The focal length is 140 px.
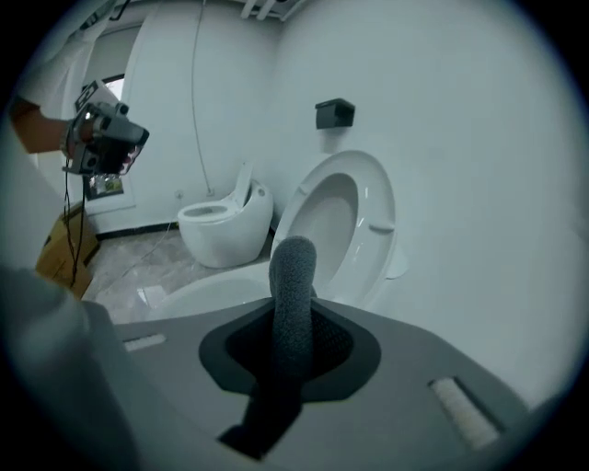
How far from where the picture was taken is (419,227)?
406 mm

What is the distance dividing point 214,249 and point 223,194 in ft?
2.740

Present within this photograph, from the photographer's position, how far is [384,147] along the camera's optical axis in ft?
1.511

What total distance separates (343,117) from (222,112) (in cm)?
124.5

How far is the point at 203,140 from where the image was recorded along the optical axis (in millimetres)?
1076

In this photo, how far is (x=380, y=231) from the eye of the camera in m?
0.236

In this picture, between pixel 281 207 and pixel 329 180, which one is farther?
pixel 281 207

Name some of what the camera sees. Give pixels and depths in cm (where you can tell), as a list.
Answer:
- bowl [216, 288]: 42.8 cm
- cloth [293, 286]

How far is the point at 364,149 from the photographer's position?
53.2cm

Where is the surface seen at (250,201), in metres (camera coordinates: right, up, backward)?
(-0.278, 0.182, -0.823)

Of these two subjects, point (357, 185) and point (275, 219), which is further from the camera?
point (275, 219)

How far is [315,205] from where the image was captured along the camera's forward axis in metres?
0.403

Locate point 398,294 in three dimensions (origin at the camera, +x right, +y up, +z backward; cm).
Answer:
(42.2, -26.0, -46.8)

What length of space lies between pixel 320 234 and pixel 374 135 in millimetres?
500

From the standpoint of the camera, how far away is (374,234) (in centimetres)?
24.6

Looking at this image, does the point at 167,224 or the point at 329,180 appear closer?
the point at 329,180

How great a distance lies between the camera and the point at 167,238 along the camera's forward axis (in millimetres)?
1121

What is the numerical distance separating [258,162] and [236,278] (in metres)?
1.361
